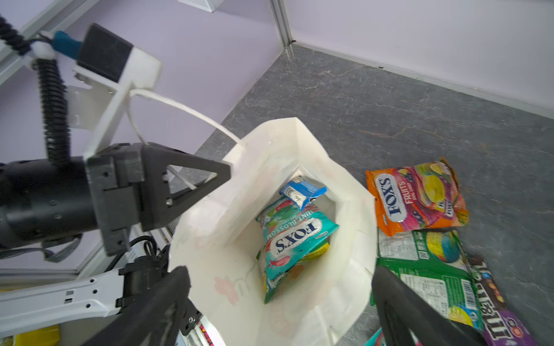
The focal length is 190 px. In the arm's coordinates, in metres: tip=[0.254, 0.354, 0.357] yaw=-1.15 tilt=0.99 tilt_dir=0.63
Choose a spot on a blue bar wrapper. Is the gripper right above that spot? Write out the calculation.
Blue bar wrapper: pixel (302, 192)
Going straight down, the gripper lands at: (323, 276)
Gap right in the image ≈ -0.030 m
Gap up in the image ≈ 0.134 m
Image right, in the arm's axes = (cos(yaw), sin(yaw)) = (cos(-1.15), sin(-1.15)) = (0.408, -0.913)
Image up, in the arm's axes = (-sin(yaw), cos(yaw)) = (0.913, 0.408)
Move = gap right · image right + gap up · image up = -0.030 · (0.408, -0.913) + 0.134 · (0.913, 0.408) = (0.110, 0.082) m
Goal = tip + move = (0.254, 0.354) + (0.110, 0.082) = (0.364, 0.436) m
Distance to move = √(0.110² + 0.082²) = 0.137 m
Lined up (within 0.02 m)? 0.137 ≥ 0.02, so no
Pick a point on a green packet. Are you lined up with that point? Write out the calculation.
Green packet: pixel (434, 270)
Going straight down, the gripper lands at: (323, 276)
Gap right in the image ≈ 0.164 m
Gap up in the image ≈ 0.007 m
Image right, in the arm's axes = (cos(yaw), sin(yaw)) = (cos(-1.15), sin(-1.15)) = (0.408, -0.913)
Image up, in the arm's axes = (-sin(yaw), cos(yaw)) = (0.913, 0.408)
Move = gap right · image right + gap up · image up = 0.164 · (0.408, -0.913) + 0.007 · (0.913, 0.408) = (0.073, -0.147) m
Goal = tip + move = (0.254, 0.354) + (0.073, -0.147) = (0.327, 0.207) m
Distance to move = √(0.073² + (-0.147)²) = 0.164 m
Lined up (within 0.02 m)? 0.164 ≥ 0.02, so no
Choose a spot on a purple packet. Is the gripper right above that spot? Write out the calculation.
Purple packet: pixel (504, 317)
Going straight down, the gripper lands at: (323, 276)
Gap right in the image ≈ 0.236 m
Gap up in the image ≈ -0.052 m
Image right, in the arm's axes = (cos(yaw), sin(yaw)) = (cos(-1.15), sin(-1.15)) = (0.408, -0.913)
Image up, in the arm's axes = (-sin(yaw), cos(yaw)) = (0.913, 0.408)
Move = gap right · image right + gap up · image up = 0.236 · (0.408, -0.913) + (-0.052) · (0.913, 0.408) = (0.049, -0.237) m
Goal = tip + move = (0.254, 0.354) + (0.049, -0.237) = (0.303, 0.117) m
Distance to move = √(0.049² + (-0.237)²) = 0.242 m
Lined up (within 0.02 m)? 0.242 ≥ 0.02, so no
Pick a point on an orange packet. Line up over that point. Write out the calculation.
Orange packet: pixel (416, 198)
Going straight down, the gripper lands at: (323, 276)
Gap right in the image ≈ 0.172 m
Gap up in the image ≈ 0.119 m
Image right, in the arm's axes = (cos(yaw), sin(yaw)) = (cos(-1.15), sin(-1.15)) = (0.408, -0.913)
Image up, in the arm's axes = (-sin(yaw), cos(yaw)) = (0.913, 0.408)
Move = gap right · image right + gap up · image up = 0.172 · (0.408, -0.913) + 0.119 · (0.913, 0.408) = (0.179, -0.108) m
Goal = tip + move = (0.254, 0.354) + (0.179, -0.108) = (0.433, 0.246) m
Distance to move = √(0.179² + (-0.108)²) = 0.209 m
Lined up before moving (within 0.02 m)? 0.209 ≥ 0.02, so no
